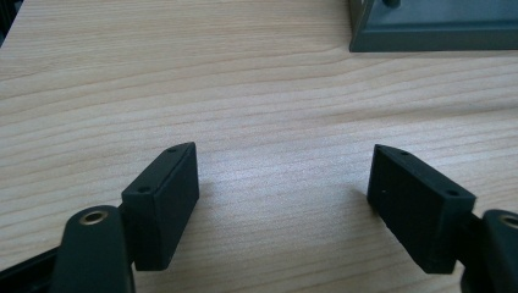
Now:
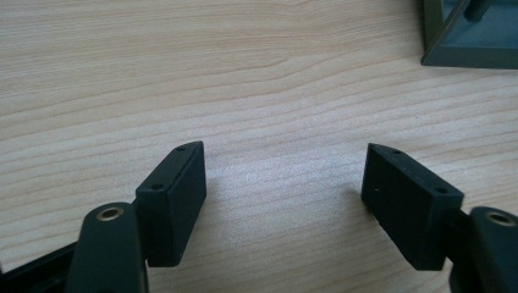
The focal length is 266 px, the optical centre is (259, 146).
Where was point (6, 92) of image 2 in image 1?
[76, 65]
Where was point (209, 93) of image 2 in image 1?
[266, 74]
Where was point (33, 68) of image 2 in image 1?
[98, 45]
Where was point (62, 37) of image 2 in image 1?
[123, 16]
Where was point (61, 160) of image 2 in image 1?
[130, 129]
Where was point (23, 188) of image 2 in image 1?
[97, 153]
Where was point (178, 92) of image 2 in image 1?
[237, 71]
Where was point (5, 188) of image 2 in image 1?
[81, 152]
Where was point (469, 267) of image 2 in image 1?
on the gripper
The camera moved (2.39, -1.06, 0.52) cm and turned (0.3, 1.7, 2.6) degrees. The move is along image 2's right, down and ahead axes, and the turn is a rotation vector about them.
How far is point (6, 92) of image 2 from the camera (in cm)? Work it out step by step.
Match in image 1: (76, 65)
Lens distortion: small
With the camera's turn undone = (76, 65) rotated by (-0.3, -1.7, -2.6) degrees = (61, 74)
Shift in x = 61 - 6 = 55 px
Pixels from centre = 61 - 259 = -198 px
Depth = (focal length * move right - pixels from centre * move ahead) / shift = (266 * 2.39 - (-198) * 0.52) / 55 = (635.74 - (-102.96)) / 55 = 738.7 / 55 = 13.4 cm
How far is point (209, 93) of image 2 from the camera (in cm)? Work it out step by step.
Match in image 1: (266, 74)
Lens distortion: small
With the camera's turn undone = (266, 74) rotated by (-0.3, -1.7, -2.6) degrees = (255, 75)
Shift in x = 255 - 209 = 46 px
Pixels from centre = 255 - 259 = -4 px
Depth = (focal length * move right - pixels from centre * move ahead) / shift = (266 * 2.39 - (-4) * 0.52) / 46 = (635.74 - (-2.08)) / 46 = 637.82 / 46 = 13.9 cm
